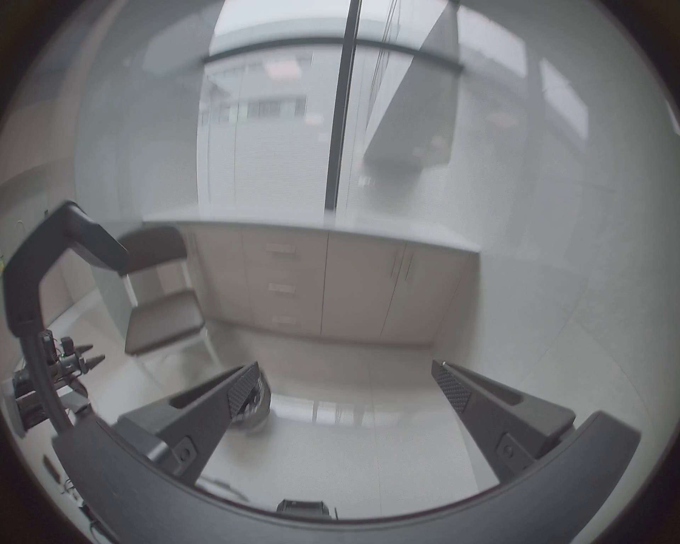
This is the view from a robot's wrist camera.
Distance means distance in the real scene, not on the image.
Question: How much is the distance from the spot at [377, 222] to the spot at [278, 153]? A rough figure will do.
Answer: 85 centimeters

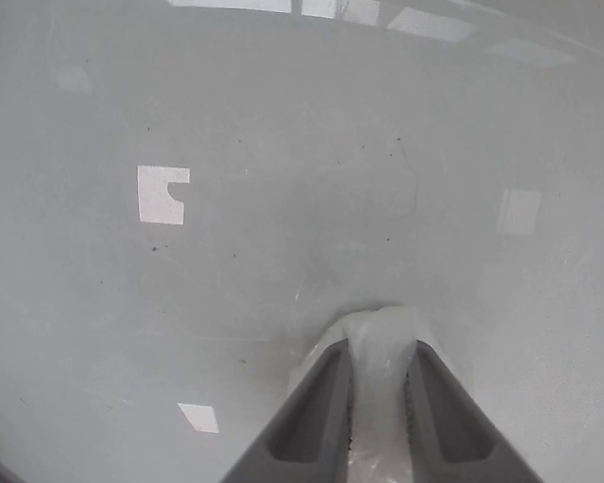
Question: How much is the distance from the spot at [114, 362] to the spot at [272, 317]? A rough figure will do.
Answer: 7 centimeters

